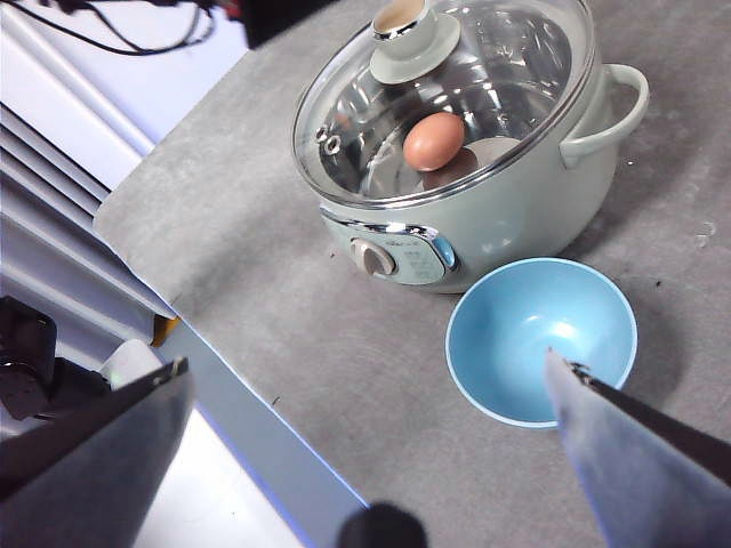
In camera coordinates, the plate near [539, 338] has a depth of 38.1 centimeters.
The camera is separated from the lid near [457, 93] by 47.9 centimeters.
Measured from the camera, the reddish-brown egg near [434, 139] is 43.7 centimeters away.
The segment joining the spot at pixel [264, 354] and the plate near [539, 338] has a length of 26.3 centimeters.
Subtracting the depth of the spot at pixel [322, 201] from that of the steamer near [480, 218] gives -5.5 centimeters.
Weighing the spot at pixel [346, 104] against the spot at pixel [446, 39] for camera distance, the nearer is the spot at pixel [446, 39].
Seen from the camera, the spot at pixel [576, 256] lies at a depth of 41.5 centimeters.
